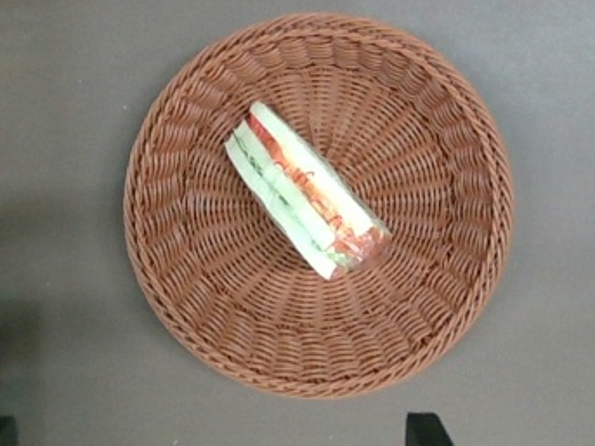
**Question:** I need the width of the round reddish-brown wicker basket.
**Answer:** 29.4cm

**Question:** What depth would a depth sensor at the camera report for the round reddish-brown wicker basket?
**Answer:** 53.1cm

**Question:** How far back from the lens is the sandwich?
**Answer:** 46.5cm

